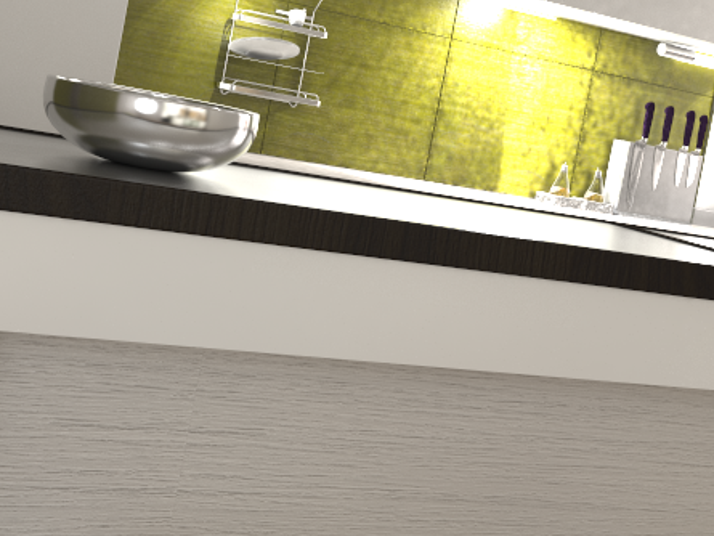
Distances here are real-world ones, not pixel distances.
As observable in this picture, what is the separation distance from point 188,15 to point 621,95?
1.44m

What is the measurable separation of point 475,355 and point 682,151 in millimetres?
2466

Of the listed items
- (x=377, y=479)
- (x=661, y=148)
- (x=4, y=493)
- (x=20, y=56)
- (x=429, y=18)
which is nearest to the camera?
(x=4, y=493)

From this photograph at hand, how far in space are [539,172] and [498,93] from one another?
0.95 ft

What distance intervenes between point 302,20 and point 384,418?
1742mm

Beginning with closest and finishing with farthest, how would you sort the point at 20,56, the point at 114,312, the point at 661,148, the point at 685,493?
1. the point at 114,312
2. the point at 685,493
3. the point at 20,56
4. the point at 661,148

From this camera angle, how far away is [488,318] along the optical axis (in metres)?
2.02

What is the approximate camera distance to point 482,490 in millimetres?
2335

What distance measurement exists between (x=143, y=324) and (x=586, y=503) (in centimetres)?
99

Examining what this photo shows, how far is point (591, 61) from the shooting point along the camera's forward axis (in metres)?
4.26

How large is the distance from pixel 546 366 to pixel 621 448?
1.46ft

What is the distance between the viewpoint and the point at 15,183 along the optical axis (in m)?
1.66

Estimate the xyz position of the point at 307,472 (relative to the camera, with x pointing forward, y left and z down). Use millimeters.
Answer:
(2172, 74, 306)

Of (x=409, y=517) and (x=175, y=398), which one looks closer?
(x=175, y=398)

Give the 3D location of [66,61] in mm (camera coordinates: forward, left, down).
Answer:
(3033, 620, -441)

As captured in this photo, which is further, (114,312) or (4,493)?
(4,493)

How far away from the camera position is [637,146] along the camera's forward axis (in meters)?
4.21

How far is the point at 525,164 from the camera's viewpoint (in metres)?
4.22

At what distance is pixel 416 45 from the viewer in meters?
3.96

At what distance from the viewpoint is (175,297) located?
1.79 m

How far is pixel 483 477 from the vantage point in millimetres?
2332

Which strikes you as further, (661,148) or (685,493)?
(661,148)

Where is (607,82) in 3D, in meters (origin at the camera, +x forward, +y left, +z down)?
(4.30, -0.77, -0.57)
